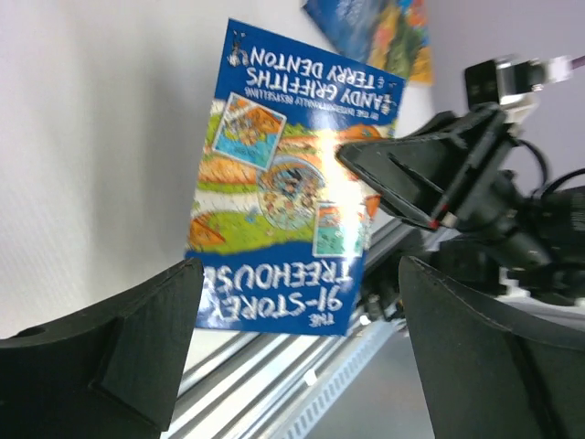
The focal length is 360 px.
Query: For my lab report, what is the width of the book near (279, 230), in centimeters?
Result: 12.5 cm
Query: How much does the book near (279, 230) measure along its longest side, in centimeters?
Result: 19.0 cm
